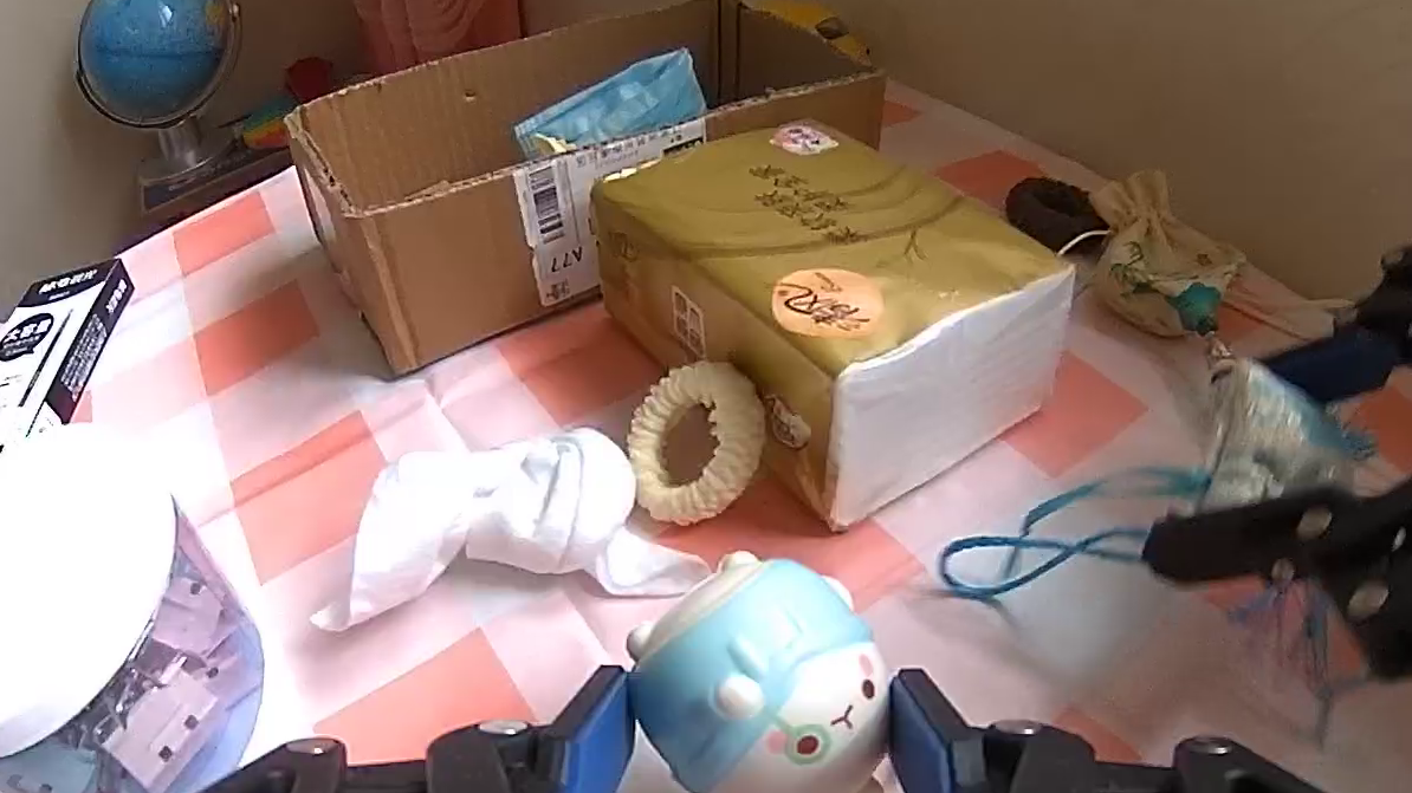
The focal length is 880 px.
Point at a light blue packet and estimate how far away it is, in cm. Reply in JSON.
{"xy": [658, 92], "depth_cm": 34.4}
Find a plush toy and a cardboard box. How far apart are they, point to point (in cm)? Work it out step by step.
Plush toy: at (757, 684), depth ≈ 14.1 cm
Cardboard box: at (441, 231), depth ≈ 27.2 cm
Offset in the image plane ≈ 15.7 cm
Depth offset = 27.2 − 14.1 = 13.1 cm
Straight-line distance = √(offset in the image plane² + depth offset²) = √(15.7² + 13.1²) = 20.4 cm
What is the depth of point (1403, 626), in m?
0.12
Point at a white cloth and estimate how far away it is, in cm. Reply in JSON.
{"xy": [546, 502], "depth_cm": 22.5}
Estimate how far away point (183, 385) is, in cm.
31.0
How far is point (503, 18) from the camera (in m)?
0.84
